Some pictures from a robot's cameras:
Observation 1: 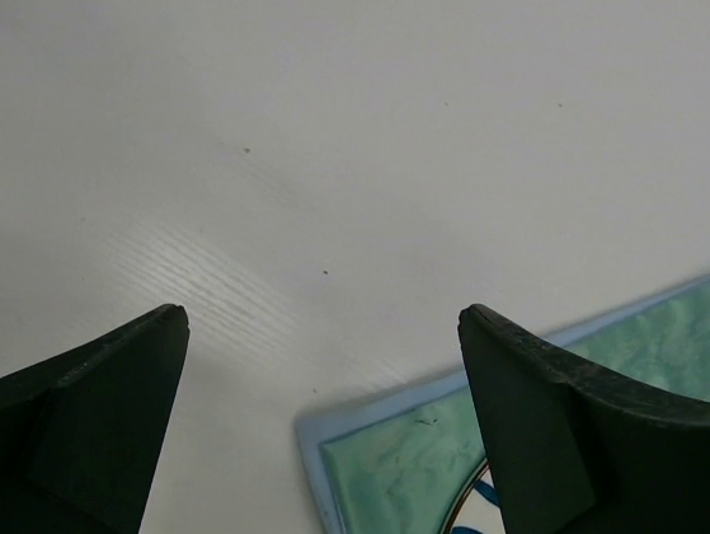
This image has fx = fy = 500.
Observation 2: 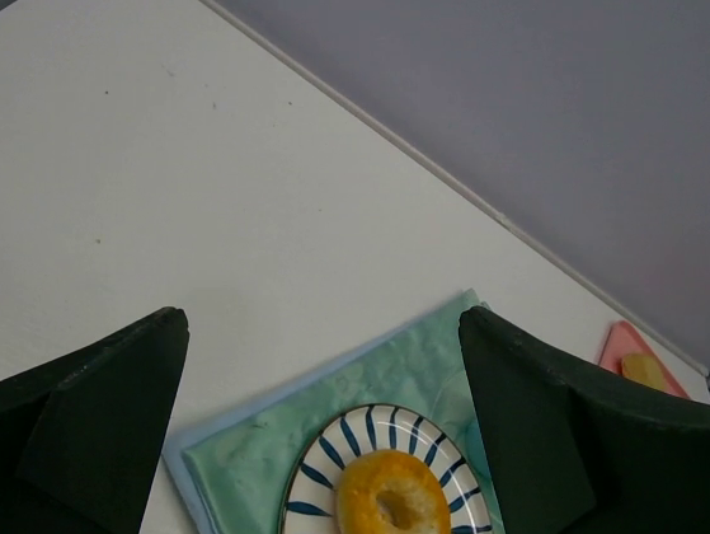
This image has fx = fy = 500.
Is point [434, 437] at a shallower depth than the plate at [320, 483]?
no
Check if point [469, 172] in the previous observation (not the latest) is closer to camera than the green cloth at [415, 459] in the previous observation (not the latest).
no
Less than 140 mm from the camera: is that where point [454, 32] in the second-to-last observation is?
no
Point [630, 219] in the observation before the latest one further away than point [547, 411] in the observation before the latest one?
yes
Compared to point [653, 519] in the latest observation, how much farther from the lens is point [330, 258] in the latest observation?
429 mm
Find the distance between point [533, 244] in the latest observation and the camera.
746 mm
